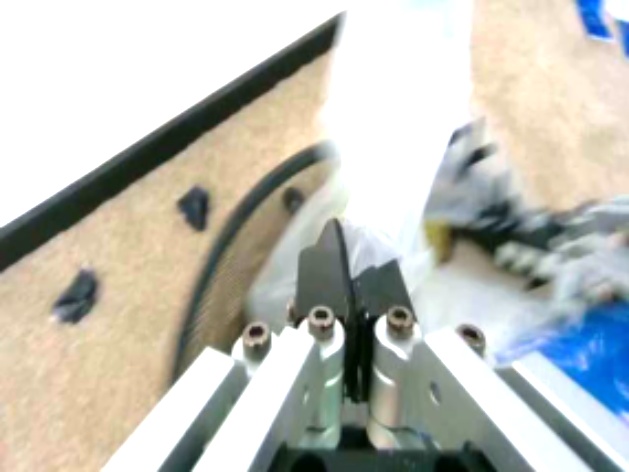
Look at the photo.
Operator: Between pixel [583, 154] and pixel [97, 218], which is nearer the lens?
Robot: Pixel [97, 218]
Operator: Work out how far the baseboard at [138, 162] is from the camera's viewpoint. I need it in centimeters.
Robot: ~47.7 centimeters
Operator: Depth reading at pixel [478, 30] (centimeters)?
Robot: ~68.2 centimeters
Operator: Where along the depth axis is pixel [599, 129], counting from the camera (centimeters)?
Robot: ~60.3 centimeters
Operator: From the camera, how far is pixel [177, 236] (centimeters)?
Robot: ~47.5 centimeters
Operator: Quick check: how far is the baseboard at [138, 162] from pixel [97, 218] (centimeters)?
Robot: ~8.5 centimeters
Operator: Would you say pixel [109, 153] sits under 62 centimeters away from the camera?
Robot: Yes
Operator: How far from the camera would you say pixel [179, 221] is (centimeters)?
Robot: ~48.3 centimeters
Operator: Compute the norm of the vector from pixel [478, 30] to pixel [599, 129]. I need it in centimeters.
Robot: ~27.1 centimeters
